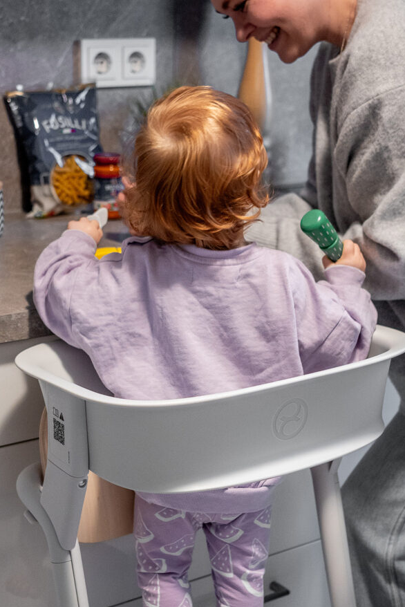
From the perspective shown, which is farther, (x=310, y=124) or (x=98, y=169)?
(x=310, y=124)

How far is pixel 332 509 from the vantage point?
1.27 meters

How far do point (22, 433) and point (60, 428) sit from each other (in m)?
0.30

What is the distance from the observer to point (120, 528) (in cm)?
124

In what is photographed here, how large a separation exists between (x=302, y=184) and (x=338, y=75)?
0.87 metres

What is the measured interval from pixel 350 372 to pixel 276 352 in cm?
10

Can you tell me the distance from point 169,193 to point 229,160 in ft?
0.23

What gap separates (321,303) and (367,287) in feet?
0.59

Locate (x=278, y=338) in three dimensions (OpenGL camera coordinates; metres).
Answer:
(0.08, -0.04, -1.08)

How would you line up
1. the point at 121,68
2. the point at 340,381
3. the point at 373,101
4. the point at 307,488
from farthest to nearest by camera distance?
the point at 121,68, the point at 307,488, the point at 373,101, the point at 340,381

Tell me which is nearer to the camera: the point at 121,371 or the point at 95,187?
the point at 121,371

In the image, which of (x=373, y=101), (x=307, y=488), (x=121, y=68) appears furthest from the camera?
(x=121, y=68)

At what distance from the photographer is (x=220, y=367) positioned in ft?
3.57

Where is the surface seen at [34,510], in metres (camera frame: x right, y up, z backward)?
(-0.19, -0.24, -1.11)

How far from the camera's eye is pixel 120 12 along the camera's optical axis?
74.3 inches

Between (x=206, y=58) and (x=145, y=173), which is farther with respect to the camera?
(x=206, y=58)

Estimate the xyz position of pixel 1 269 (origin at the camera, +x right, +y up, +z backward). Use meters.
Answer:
(-0.30, 0.05, -1.44)

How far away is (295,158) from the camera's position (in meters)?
2.17

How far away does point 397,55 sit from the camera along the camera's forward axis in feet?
3.99

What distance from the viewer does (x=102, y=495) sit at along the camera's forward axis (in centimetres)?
121

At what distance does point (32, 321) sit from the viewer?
48.8 inches

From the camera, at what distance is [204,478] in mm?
961

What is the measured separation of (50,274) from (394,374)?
557mm
